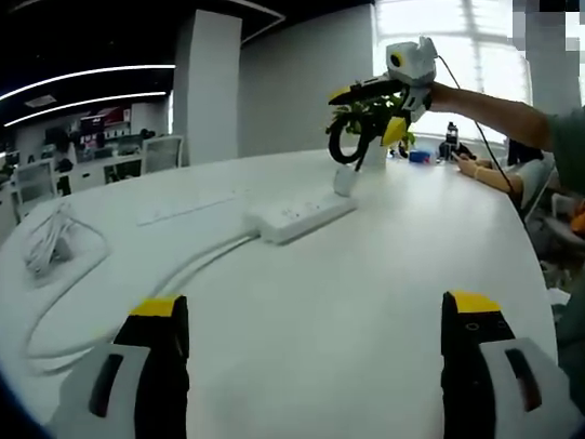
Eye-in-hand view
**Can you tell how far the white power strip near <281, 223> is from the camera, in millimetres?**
300 millimetres

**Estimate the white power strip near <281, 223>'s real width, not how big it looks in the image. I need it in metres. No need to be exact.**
0.05 metres

